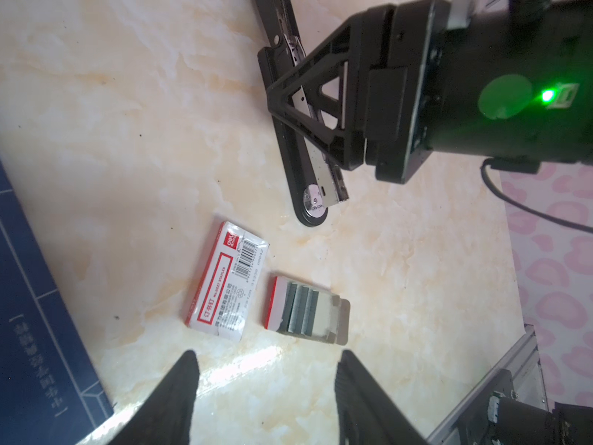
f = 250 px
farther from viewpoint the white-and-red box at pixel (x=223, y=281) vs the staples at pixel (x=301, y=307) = the staples
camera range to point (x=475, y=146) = 5.0 in
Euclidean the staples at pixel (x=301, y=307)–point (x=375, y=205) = 6.2 in
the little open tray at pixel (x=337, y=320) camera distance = 9.2 in
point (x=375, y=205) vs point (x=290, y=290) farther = point (x=375, y=205)
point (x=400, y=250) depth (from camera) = 12.8 in
